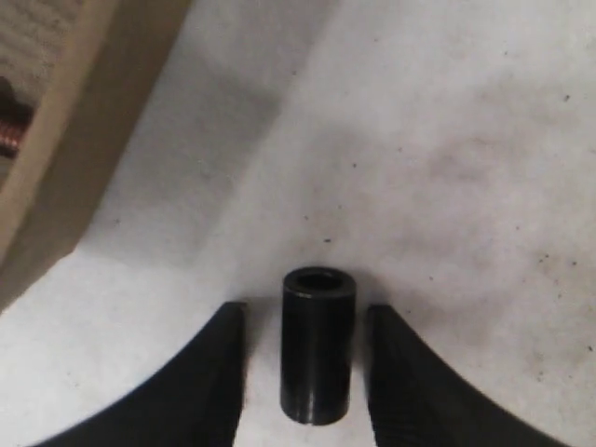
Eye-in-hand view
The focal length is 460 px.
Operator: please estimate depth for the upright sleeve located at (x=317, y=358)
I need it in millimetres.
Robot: about 106 mm
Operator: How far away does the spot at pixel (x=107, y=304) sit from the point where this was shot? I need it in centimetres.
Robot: about 12.3 cm
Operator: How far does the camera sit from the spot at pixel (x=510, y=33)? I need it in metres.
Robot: about 0.103 m
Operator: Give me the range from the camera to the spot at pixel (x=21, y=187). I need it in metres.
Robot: about 0.074 m
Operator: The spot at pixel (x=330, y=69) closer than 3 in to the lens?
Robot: no
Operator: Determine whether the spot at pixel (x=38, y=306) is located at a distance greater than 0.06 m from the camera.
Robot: yes
